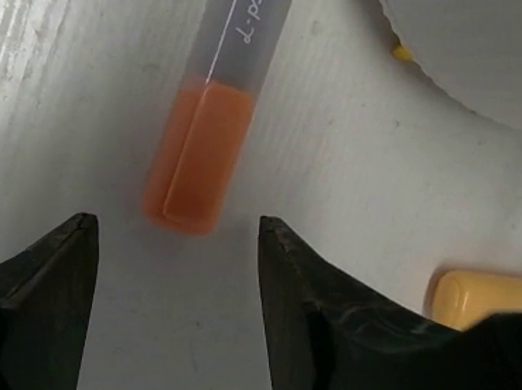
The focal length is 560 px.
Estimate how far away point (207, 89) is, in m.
0.158
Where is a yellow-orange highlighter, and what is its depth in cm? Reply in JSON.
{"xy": [518, 296], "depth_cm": 19.5}
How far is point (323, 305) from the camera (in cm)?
8.5
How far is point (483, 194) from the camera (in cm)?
20.2
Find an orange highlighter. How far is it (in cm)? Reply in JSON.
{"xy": [228, 55], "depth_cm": 16.1}
